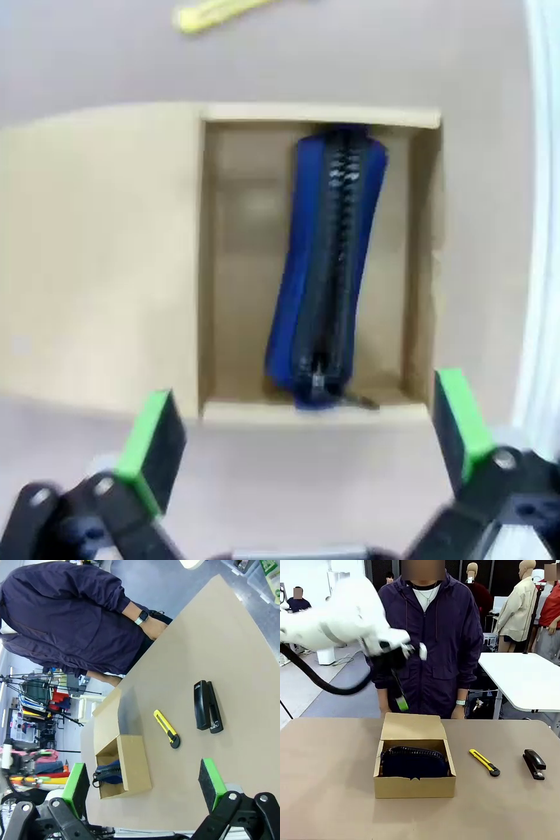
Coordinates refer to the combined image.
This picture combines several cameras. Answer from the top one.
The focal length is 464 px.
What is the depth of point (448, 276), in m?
0.427
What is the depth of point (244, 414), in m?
0.336
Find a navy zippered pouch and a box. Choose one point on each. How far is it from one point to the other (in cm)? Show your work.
Navy zippered pouch: at (331, 268), depth ≈ 32.2 cm
Box: at (82, 254), depth ≈ 32.9 cm
Difference in the image plane ≈ 18.8 cm
Depth difference = 32.9 - 32.2 = 0.7 cm
Total distance = √(difference in the image plane² + depth difference²) = √(18.8² + 0.7²) = 18.8 cm
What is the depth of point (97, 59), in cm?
39.4
